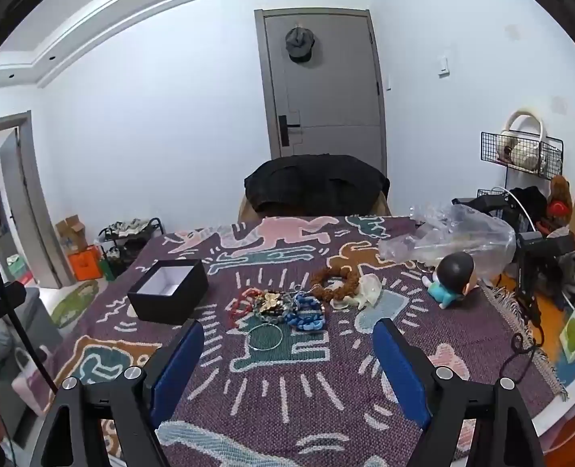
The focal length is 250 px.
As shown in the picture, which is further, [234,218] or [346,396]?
[234,218]

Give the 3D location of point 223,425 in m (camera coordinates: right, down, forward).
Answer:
(-0.068, 0.198, 0.194)

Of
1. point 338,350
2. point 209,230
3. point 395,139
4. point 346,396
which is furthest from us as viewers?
point 395,139

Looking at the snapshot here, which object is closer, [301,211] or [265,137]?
[301,211]

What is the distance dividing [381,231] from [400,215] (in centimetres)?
122.7

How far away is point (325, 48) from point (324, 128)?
2.153 ft

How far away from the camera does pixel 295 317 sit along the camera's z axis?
323 mm

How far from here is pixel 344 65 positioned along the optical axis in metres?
1.51

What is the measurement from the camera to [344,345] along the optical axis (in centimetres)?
28.9

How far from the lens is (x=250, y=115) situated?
1.68m

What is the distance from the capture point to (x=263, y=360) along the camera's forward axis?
11.03 inches

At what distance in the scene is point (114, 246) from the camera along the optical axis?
1.86 meters

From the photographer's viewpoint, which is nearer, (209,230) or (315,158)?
(209,230)

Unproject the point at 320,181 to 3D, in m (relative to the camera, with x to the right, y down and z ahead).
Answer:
(0.112, -0.179, 0.830)

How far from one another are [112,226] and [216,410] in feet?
7.16

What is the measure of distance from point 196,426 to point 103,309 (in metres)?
0.35

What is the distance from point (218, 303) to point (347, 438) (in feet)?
0.98

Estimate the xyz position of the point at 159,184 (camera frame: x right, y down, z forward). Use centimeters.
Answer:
(-106.7, -42.8, 185.2)

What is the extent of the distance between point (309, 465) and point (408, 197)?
1631 millimetres

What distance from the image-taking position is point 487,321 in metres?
0.26

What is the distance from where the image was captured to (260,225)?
661 millimetres

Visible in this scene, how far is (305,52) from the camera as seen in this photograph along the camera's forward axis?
139.9 cm

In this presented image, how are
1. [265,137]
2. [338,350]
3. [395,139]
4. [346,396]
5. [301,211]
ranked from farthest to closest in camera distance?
[265,137]
[395,139]
[301,211]
[338,350]
[346,396]
